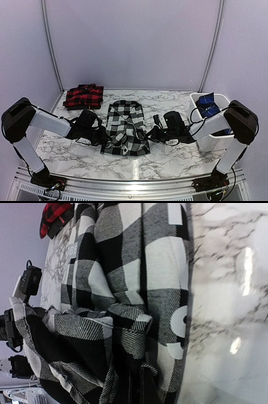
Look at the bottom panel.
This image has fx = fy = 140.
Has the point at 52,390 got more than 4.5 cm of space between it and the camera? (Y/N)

Y

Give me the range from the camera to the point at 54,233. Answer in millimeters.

413 mm or so.

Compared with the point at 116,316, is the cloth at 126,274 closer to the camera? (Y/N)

N

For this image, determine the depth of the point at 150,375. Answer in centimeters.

Roughly 7.6 cm.

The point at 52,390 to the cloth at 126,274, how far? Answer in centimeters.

Looks like 12.7 cm.

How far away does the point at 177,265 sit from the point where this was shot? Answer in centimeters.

8.8 cm from the camera.

